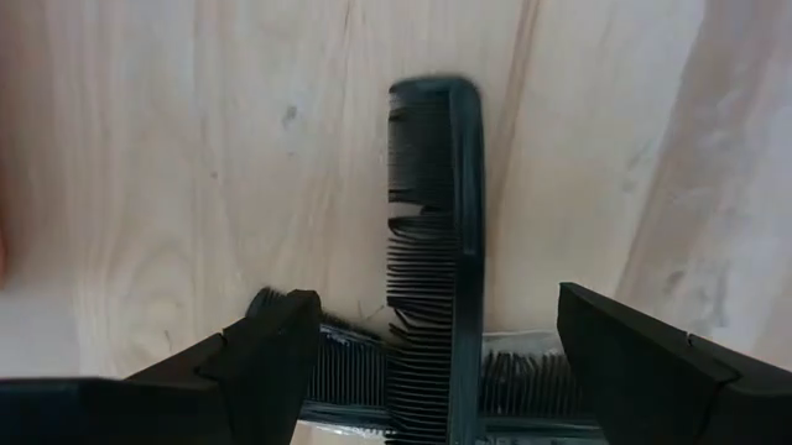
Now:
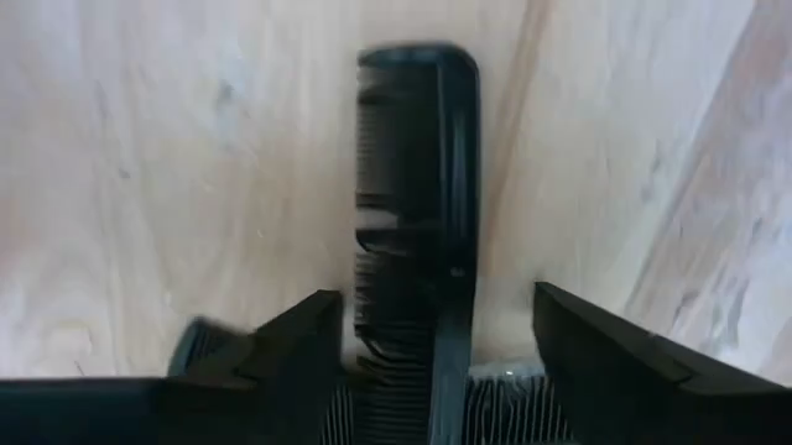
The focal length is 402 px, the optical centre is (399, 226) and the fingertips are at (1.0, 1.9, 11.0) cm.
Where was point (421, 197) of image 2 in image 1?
[438, 192]
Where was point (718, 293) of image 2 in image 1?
[701, 274]
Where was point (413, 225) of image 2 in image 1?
[433, 214]
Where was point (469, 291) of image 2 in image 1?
[480, 269]
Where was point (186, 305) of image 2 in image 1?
[252, 280]
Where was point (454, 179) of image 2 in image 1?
[464, 177]
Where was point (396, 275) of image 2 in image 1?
[419, 254]
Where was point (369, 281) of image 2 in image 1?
[397, 260]
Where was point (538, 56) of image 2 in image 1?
[526, 81]
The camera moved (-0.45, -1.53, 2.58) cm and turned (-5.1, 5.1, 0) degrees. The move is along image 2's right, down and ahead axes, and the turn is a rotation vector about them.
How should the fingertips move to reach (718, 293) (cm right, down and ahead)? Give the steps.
Match in image 1: (701, 274)
Lens distortion: small
Without the rotation = (701, 274) rotated by (5.1, -5.1, 0) degrees = (647, 236)
Disparity in x = 647 - 718 = -71 px
Pixels from centre = 647 - 399 = 248 px
Depth = (focal length × move right - pixels from centre × move ahead) / disparity = (402 × (-0.45) - 248 × 2.58) / (-71) = (-180.9 - 639.84) / (-71) = -820.74 / (-71) = 11.6 cm
Right of the camera = (x - centre x) × depth / focal length = (718 - 399) × 11.6 / 402 = 9.2 cm
Down from the camera = (y - centre y) × depth / focal length = (293 - 226) × 11.6 / 402 = 1.9 cm
Offset = (right, down, depth) - fingertips = (9.2, 1.9, 11.6) - (1.0, 1.9, 11.0) = (8.2, 0.0, 0.6) cm
Between the fingers? no
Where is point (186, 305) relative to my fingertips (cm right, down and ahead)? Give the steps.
Match in image 1: (252, 280)
Lens distortion: small
Without the rotation = (252, 280) rotated by (5.1, -5.1, 0) degrees = (211, 245)
Disparity in y = 245 - 305 = -60 px
Pixels from centre = 245 - 226 = 19 px
Depth = (focal length × move down - pixels from centre × move ahead) / disparity = (402 × (-1.53) - 19 × 2.58) / (-60) = (-615.06 - 49.02) / (-60) = -664.08 / (-60) = 11.1 cm
Right of the camera = (x - centre x) × depth / focal length = (186 - 399) × 11.1 / 402 = -5.9 cm
Down from the camera = (y - centre y) × depth / focal length = (305 - 226) × 11.1 / 402 = 2.2 cm
Offset = (right, down, depth) - fingertips = (-5.9, 2.2, 11.1) - (1.0, 1.9, 11.0) = (-6.9, 0.3, 0.1) cm
Between the fingers? no
